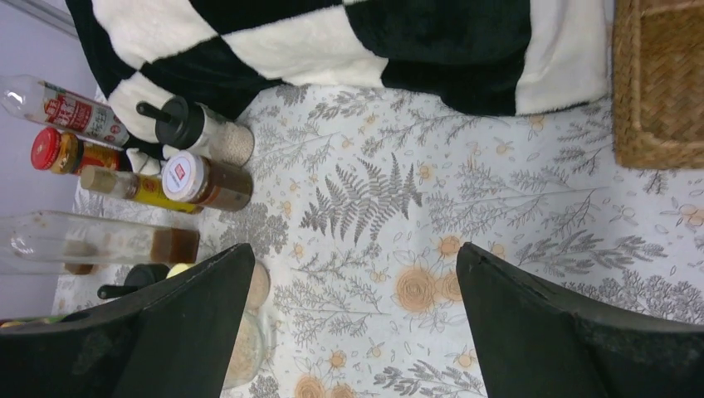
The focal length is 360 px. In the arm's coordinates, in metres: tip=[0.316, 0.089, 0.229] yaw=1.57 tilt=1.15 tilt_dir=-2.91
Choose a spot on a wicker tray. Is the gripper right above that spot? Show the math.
Wicker tray: at (658, 25)
Spot straight below the gripper: (467, 266)
Error right in the picture ≈ 0.163 m
Error up in the picture ≈ 0.172 m
Picture right, in the arm's axes = (cos(yaw), sin(yaw)) = (cos(1.57), sin(1.57)) = (0.001, 1.000)
Picture up, in the arm's axes = (-sin(yaw), cos(yaw)) = (-1.000, 0.001)
Move = error right × picture right + error up × picture up = 0.163 × (0.001, 1.000) + 0.172 × (-1.000, 0.001) = (-0.172, 0.163) m
Target = tip + move = (0.316, 0.089) + (-0.172, 0.163) = (0.144, 0.252) m
Length of the move = √((-0.172)² + 0.163²) = 0.237 m
Lined up (within 0.02 m)? 0.237 ≥ 0.02, so no
